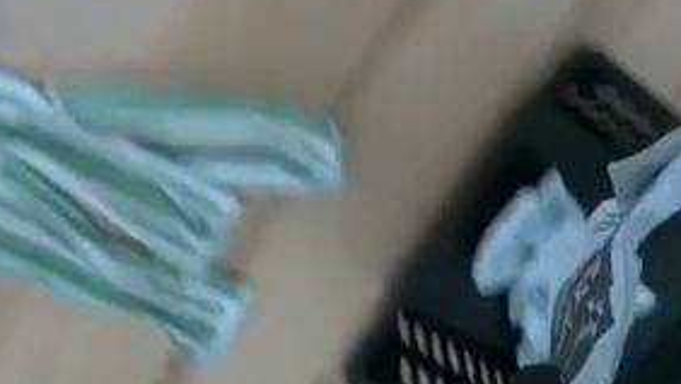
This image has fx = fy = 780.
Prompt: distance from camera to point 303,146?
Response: It's 246 millimeters away.

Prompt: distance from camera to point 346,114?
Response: It's 251 millimeters away.

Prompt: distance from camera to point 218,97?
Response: It's 247 millimeters away.

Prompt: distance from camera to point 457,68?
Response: It's 250 millimeters away.

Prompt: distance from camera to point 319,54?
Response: It's 246 millimeters away.

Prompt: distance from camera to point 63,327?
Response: It's 261 millimeters away.

